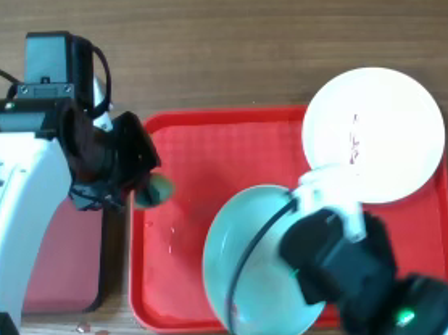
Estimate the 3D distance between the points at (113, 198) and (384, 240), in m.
0.290
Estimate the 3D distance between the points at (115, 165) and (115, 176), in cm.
1.6
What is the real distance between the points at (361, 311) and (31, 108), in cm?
30.9
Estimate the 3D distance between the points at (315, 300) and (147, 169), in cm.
21.8
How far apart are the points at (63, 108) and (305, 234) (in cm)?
21.7
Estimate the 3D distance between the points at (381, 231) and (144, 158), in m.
0.254
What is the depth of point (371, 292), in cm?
59.1
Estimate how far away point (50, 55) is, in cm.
64.3
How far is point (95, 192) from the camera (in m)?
0.763
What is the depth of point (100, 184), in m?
0.733
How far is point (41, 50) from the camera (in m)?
0.643
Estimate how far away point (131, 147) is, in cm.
75.7
